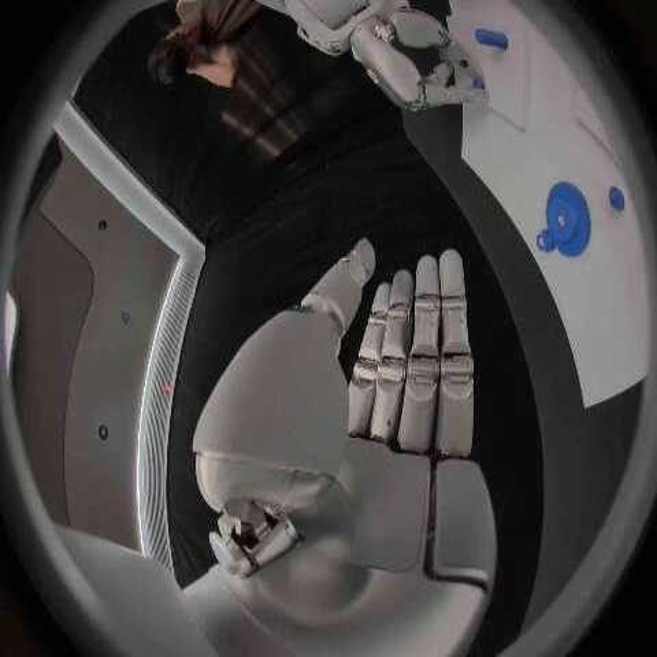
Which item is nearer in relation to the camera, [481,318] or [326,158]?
[481,318]

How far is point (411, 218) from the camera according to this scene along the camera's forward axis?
0.713 metres

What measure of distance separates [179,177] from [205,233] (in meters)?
0.487

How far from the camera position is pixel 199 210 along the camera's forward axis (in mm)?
1188

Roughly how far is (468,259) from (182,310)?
77.01 inches

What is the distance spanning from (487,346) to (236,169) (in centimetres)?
155.8

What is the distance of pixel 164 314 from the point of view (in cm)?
118.4

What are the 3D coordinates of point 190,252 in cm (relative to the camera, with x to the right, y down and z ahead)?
(-125.1, -55.3, 134.6)

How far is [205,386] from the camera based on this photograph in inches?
41.29

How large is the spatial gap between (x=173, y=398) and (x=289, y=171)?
171.1 centimetres

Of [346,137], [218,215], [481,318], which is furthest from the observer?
[218,215]

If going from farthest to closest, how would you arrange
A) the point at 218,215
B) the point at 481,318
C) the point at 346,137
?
1. the point at 218,215
2. the point at 346,137
3. the point at 481,318

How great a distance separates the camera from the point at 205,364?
109.7cm

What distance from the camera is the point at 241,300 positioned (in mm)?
1059

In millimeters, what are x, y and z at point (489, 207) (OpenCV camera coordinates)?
(254, -158, 213)

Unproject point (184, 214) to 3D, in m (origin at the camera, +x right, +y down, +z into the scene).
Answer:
(-1.241, -0.782, 1.180)

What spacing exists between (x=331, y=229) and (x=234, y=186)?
850mm

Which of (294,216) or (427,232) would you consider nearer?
(427,232)

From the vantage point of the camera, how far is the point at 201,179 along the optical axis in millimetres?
1004

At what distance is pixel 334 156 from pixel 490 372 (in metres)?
1.220

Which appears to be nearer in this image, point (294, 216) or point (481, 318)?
point (481, 318)

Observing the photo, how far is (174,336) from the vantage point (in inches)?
49.81

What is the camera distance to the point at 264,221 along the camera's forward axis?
3.796 ft
